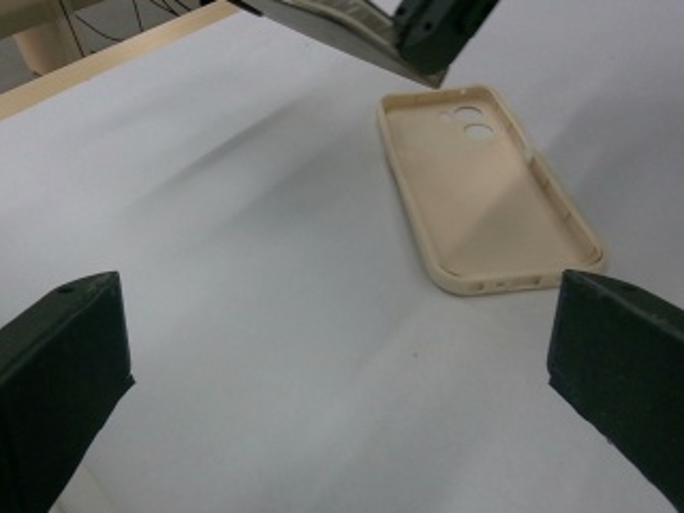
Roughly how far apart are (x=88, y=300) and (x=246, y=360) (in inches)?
5.12

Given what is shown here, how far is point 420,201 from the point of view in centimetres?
27.0

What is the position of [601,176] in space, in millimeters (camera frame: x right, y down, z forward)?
(152, -47, 286)

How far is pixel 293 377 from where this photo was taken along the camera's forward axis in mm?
197

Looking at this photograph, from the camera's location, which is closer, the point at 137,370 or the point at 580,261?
the point at 137,370

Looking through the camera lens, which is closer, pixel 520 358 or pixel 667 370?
pixel 667 370

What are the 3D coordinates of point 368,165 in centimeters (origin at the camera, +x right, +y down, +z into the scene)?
(1.6, -5.7, 29.6)

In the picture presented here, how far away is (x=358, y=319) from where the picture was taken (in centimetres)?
21.7

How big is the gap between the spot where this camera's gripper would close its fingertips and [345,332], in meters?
0.101

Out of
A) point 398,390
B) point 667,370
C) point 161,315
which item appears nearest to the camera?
point 667,370

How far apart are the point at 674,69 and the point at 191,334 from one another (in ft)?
1.282

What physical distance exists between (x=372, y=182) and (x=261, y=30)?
0.248m

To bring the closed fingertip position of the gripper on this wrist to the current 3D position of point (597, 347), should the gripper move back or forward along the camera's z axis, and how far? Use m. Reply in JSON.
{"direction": "back", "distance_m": 0.026}

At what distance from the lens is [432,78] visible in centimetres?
18.5

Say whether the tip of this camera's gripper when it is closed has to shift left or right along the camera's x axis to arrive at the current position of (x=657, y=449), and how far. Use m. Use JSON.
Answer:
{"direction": "right", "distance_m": 0.050}

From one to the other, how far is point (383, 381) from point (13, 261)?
209mm

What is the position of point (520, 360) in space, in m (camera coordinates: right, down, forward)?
(0.075, 0.044, 0.204)

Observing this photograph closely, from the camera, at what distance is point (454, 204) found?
0.878 feet

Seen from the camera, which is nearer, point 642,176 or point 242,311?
point 242,311

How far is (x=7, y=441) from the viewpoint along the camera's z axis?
0.057 m

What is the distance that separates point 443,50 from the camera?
0.171 meters

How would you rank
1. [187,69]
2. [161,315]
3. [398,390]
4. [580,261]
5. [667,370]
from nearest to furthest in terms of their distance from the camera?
[667,370], [398,390], [161,315], [580,261], [187,69]

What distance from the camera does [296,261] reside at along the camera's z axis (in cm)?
24.1

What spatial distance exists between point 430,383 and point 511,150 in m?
0.174

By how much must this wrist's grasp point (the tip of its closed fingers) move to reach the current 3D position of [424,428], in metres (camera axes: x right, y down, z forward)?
(0.032, 0.059, 0.069)

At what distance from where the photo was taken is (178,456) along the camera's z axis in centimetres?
17.3

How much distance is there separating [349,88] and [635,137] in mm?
195
